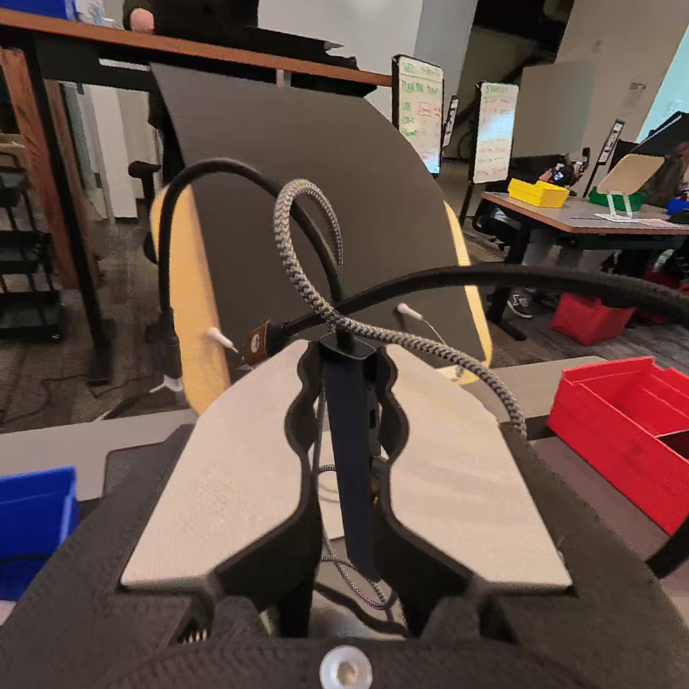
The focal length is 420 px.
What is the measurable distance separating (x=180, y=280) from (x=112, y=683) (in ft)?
1.149

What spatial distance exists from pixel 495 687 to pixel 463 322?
45.7 centimetres

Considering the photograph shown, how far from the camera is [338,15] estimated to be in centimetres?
401.3

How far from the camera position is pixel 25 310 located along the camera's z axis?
2.076m

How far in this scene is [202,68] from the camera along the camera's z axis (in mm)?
1384

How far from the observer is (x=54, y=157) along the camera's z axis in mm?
1563

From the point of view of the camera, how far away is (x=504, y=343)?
2544 millimetres

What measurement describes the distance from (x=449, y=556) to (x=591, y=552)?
0.023 m

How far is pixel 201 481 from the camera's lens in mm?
77

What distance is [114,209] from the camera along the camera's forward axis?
360.5 cm

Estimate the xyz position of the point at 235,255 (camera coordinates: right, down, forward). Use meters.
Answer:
(-0.098, -0.077, 0.388)

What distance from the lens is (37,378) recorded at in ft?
5.738

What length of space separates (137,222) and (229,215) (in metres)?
3.795

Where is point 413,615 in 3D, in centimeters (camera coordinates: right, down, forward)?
(4.8, 18.9, 27.1)

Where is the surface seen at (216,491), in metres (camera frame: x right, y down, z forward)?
(-0.023, 0.027, 0.075)

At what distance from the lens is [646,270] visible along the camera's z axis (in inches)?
122.19

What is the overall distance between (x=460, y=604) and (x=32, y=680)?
5.6 cm

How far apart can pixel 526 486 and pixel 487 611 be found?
0.99 inches
